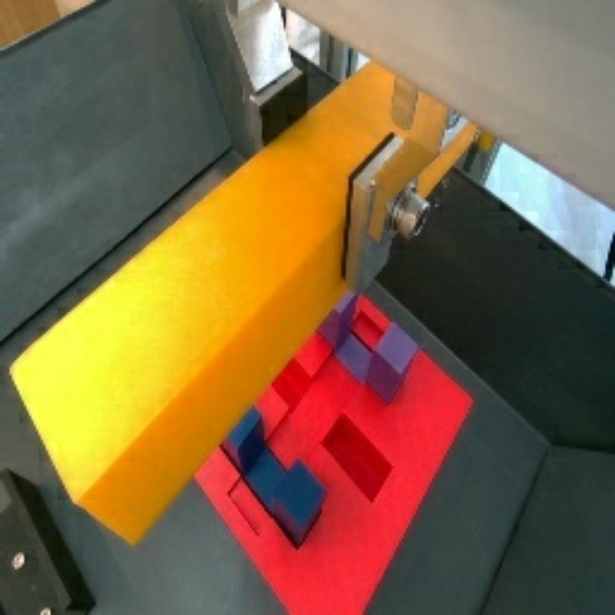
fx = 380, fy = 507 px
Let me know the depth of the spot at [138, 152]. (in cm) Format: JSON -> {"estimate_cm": 53.1}
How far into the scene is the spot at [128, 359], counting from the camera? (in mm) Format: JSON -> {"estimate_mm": 93}
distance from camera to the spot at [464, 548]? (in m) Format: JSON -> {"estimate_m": 0.375}
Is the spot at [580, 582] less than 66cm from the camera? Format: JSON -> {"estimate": true}
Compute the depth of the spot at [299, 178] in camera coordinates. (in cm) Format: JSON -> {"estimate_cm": 12.4}
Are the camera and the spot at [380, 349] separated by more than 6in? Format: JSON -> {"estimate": true}
